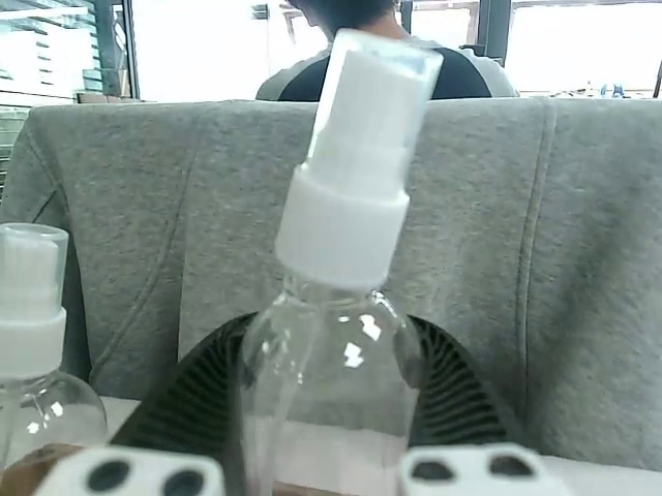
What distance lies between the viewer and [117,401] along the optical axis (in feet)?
1.05

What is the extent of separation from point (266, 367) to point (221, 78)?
2.47 metres

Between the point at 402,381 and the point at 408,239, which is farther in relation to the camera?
the point at 408,239

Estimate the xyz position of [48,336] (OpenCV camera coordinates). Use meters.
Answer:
(-0.086, 0.026, 0.137)

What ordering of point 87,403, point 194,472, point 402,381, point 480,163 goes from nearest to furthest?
point 194,472, point 402,381, point 87,403, point 480,163

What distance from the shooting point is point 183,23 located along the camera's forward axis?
2.28 m

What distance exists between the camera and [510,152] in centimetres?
23.8

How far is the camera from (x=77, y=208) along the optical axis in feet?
1.04

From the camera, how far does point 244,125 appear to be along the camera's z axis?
260mm

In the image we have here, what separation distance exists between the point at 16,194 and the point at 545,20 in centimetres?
241.4

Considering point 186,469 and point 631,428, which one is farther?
point 631,428

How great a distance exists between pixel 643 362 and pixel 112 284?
12.80 inches

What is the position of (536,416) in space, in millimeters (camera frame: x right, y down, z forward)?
(117, 101, 279)

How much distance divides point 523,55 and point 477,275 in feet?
7.53

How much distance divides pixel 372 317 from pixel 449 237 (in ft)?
0.52

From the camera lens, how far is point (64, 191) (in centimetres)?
32.0

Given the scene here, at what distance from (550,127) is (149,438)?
22.7 cm

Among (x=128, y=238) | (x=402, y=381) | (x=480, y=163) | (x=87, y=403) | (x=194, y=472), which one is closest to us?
(x=194, y=472)

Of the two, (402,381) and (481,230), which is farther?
(481,230)

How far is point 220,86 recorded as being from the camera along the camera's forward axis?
2.34 metres

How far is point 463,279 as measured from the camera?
0.867ft

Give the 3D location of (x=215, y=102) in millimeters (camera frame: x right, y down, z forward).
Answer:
(-73, -85, 273)

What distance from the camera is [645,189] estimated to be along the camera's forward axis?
0.764 feet
